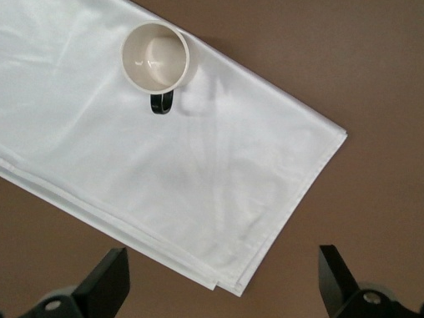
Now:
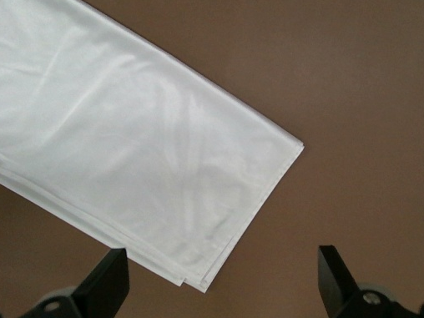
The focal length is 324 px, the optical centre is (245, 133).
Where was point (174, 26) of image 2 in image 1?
[196, 3]
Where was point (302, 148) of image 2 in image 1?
[345, 136]
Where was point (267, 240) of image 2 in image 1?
[307, 239]
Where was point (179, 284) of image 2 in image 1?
[211, 287]
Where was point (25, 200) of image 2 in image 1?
[44, 202]
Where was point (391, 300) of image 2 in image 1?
on the gripper
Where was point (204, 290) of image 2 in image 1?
[239, 294]
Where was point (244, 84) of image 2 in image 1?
[278, 66]
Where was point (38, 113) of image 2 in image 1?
[52, 108]
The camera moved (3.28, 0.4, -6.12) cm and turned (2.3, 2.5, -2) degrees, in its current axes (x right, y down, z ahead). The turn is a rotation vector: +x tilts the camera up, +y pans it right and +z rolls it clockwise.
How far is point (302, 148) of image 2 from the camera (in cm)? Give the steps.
In image 1: (345, 136)
Lens distortion: small
Without the rotation = (345, 136) rotated by (-2.3, -2.5, 2) degrees = (329, 152)
Disparity in x = 329 - 302 = 27 px
Pixels from centre = 329 - 245 = 84 px
Depth = (focal length * move right - pixels from centre * move ahead) / disparity = (324 * 3.28 - 84 * (-6.12)) / 27 = (1062.72 - (-514.08)) / 27 = 1576.8 / 27 = 58.4 cm
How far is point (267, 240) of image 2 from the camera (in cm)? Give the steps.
In image 1: (307, 239)
Lens distortion: small
Without the rotation = (307, 239) rotated by (-2.3, -2.5, 2) degrees = (289, 255)
Disparity in x = 289 - 267 = 22 px
Pixels from centre = 289 - 245 = 44 px
Depth = (focal length * move right - pixels from centre * move ahead) / disparity = (324 * 3.28 - 44 * (-6.12)) / 22 = (1062.72 - (-269.28)) / 22 = 1332 / 22 = 60.5 cm
